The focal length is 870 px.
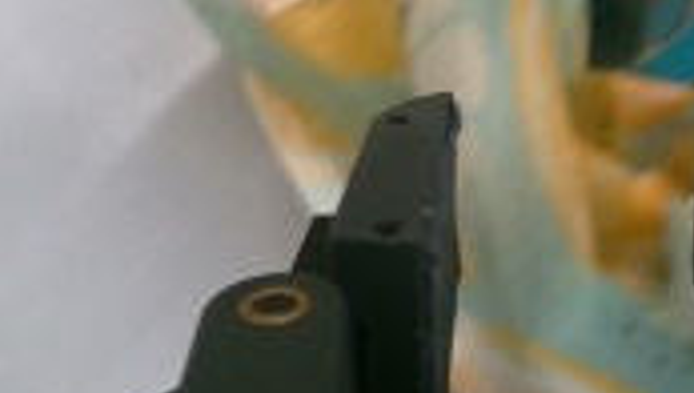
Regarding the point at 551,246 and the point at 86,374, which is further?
the point at 86,374

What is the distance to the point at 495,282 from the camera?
0.117 meters

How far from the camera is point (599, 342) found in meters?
0.125

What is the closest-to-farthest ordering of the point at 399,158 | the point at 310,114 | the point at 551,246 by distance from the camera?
the point at 399,158, the point at 551,246, the point at 310,114

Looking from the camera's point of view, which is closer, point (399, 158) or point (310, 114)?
point (399, 158)

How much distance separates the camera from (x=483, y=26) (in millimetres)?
119

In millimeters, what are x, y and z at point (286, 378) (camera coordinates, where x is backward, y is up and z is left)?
(-65, -13, 4)

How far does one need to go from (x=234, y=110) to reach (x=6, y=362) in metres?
0.063

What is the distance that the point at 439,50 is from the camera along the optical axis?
0.115 m

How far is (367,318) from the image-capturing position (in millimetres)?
78

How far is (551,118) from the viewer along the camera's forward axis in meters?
0.110

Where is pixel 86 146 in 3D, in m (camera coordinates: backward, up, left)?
(-0.177, 0.010, 0.049)

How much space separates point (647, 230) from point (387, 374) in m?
0.053

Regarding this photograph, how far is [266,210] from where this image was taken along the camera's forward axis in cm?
18.0

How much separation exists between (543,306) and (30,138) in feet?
0.344

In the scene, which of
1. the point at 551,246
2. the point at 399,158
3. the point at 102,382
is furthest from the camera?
the point at 102,382

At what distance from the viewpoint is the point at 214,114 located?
18.5 cm

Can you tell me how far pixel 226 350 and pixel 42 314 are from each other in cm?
10.5

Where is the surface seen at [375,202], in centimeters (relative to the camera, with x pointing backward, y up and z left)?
(-8.2, -0.1, -0.3)

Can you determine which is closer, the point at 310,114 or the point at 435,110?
the point at 435,110

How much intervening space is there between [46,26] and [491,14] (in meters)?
0.101

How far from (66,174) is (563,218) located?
0.103m

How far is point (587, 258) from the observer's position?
0.113m
